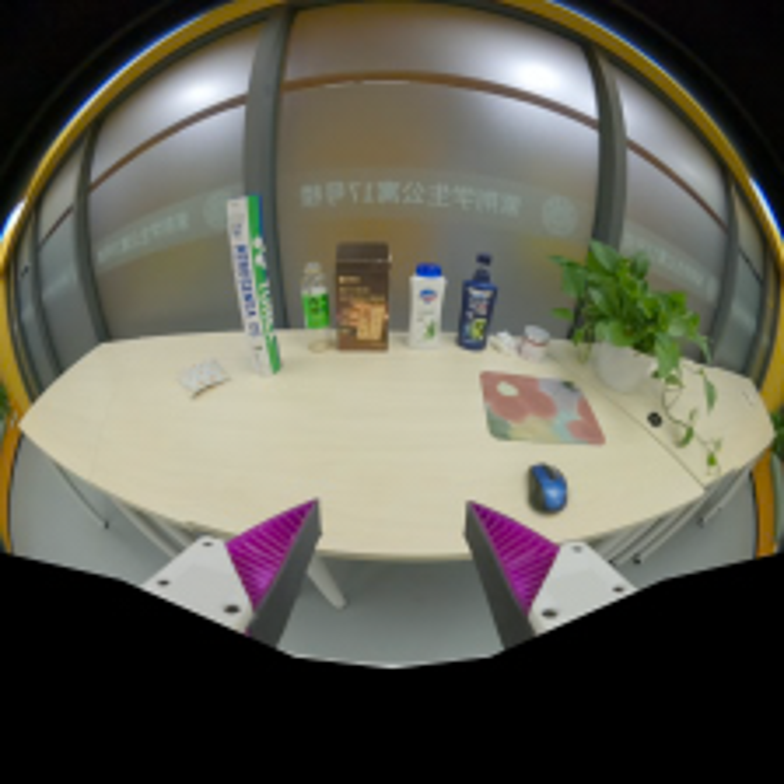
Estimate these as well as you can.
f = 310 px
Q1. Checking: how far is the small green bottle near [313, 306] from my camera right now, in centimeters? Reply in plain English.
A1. The camera is separated from the small green bottle near [313, 306] by 65.2 centimeters.

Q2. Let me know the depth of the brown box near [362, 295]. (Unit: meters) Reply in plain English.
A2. The brown box near [362, 295] is at a depth of 0.639 meters.

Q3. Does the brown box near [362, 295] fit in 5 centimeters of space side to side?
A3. Nope.

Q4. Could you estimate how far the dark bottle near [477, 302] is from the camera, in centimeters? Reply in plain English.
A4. Along the camera's viewing axis, the dark bottle near [477, 302] is 66.3 centimeters out.

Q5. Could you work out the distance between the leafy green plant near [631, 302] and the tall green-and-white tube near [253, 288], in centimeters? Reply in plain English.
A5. Taking depth into account, the leafy green plant near [631, 302] and the tall green-and-white tube near [253, 288] are 80.8 centimeters apart.

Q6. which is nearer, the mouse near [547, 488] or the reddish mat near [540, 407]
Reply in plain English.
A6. Of the mouse near [547, 488] and the reddish mat near [540, 407], nearest the camera position is the mouse.

